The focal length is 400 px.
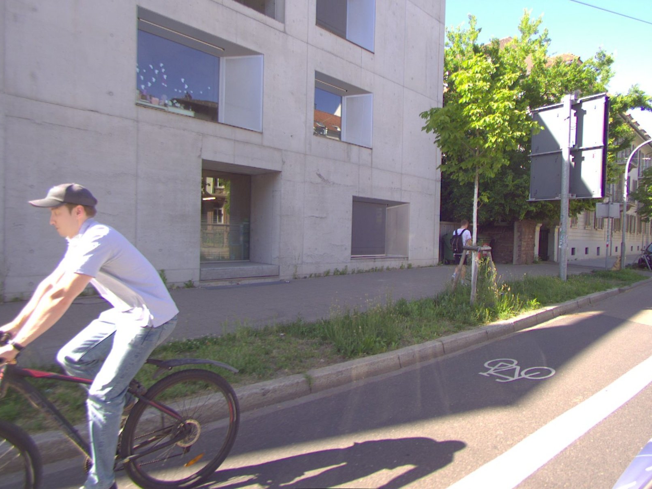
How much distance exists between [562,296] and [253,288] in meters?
7.25

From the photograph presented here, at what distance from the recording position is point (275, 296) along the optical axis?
8.93 metres

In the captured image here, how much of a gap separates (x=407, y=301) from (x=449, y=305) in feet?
2.56

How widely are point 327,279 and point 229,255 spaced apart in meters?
3.08

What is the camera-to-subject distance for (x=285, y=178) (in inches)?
466

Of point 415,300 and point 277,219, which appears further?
point 277,219

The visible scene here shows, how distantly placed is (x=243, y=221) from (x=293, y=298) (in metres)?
4.91

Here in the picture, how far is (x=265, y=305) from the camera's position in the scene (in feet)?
26.3

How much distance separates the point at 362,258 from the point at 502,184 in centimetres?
777

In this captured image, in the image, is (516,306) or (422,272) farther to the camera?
(422,272)

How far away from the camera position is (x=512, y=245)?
2072 cm

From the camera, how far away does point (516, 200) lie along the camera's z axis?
17582mm

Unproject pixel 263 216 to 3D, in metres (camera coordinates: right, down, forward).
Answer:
(-1.91, -0.83, 12.36)

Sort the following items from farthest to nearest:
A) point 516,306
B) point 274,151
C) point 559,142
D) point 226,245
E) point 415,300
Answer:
1. point 559,142
2. point 226,245
3. point 274,151
4. point 415,300
5. point 516,306

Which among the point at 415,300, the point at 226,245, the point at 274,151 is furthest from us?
the point at 226,245

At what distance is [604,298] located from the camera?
10660 mm

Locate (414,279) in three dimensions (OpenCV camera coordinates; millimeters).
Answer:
(2708, 1043, 12375)

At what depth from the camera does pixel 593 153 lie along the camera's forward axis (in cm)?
1263

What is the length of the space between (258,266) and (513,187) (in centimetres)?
1200

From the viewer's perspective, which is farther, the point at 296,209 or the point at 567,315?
the point at 296,209

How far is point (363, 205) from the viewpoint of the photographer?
14.5 meters

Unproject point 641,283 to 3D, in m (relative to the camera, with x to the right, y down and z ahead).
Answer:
(11.37, 1.36, 14.26)

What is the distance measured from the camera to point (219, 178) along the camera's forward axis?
14.6 meters
